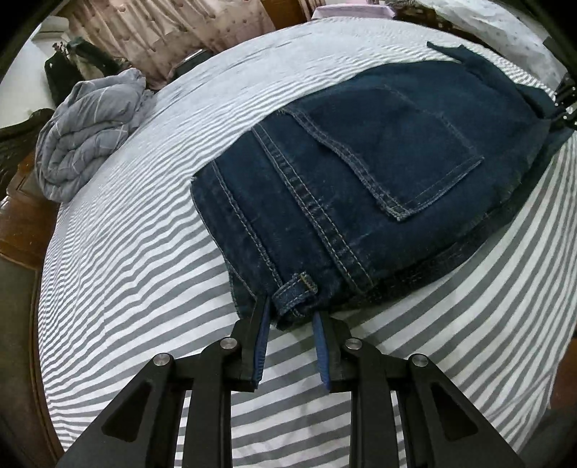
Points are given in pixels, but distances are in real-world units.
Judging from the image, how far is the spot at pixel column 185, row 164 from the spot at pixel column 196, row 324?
distance from the spot at pixel column 185, row 164 to the spot at pixel column 196, row 324 is roughly 0.226 metres

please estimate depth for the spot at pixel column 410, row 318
The distance between the camera and the spot at pixel column 410, row 318 comes out to 0.120 metres.

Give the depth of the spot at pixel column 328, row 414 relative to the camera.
Relative to the camera, the spot at pixel column 328, row 414 sits at a depth of 0.109 metres.

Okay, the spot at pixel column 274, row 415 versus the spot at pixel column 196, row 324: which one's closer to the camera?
Of the spot at pixel column 274, row 415 and the spot at pixel column 196, row 324, the one in front from the camera's view is the spot at pixel column 274, row 415.

